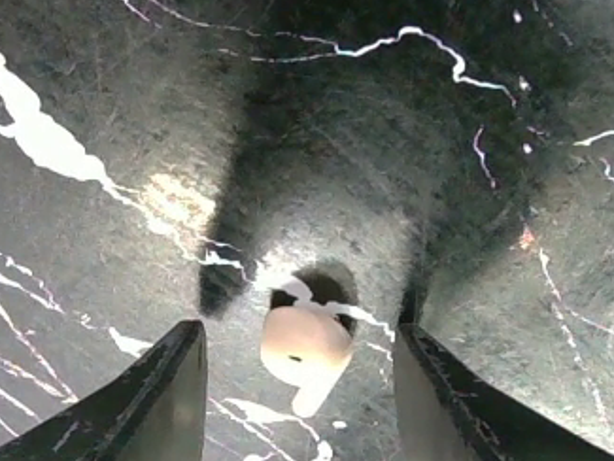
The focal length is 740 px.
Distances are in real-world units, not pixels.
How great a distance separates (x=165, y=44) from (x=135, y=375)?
0.052 m

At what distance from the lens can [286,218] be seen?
0.136 m

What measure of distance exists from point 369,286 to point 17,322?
80 mm

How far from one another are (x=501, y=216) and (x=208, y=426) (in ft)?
0.294

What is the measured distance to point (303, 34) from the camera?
4.50 inches

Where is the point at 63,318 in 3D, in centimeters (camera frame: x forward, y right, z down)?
(16.1, -5.3, 1.9)

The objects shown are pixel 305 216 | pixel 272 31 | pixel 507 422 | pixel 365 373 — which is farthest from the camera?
pixel 365 373

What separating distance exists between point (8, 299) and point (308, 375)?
0.069 metres

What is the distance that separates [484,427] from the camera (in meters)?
0.091

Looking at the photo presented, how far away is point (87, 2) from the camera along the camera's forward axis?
0.116m

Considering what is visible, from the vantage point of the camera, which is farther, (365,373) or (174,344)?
(365,373)

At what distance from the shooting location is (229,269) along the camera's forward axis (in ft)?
0.477

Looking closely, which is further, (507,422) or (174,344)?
(174,344)

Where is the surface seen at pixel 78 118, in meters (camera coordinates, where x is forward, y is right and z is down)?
(0.129, -0.040, -0.020)

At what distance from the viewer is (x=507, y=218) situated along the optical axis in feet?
0.425

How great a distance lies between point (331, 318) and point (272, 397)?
0.033 meters

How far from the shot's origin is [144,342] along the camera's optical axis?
162 millimetres

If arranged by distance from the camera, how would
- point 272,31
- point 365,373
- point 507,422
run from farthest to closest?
1. point 365,373
2. point 272,31
3. point 507,422

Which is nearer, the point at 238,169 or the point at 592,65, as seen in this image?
the point at 592,65

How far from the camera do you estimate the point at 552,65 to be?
112mm

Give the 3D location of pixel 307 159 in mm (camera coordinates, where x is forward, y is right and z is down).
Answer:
(128, 0, -12)

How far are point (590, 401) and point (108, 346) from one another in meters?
0.105

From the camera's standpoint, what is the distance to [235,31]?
0.115 meters
